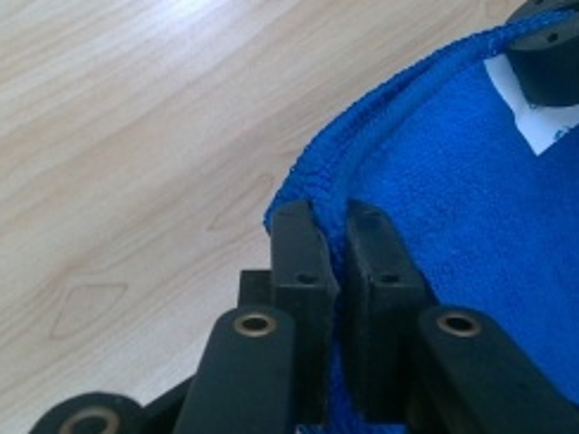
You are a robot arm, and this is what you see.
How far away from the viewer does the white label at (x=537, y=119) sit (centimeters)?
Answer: 15.1 centimeters
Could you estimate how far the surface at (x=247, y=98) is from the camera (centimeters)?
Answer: 23.9 centimeters
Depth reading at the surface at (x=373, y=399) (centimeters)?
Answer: 7.5 centimeters
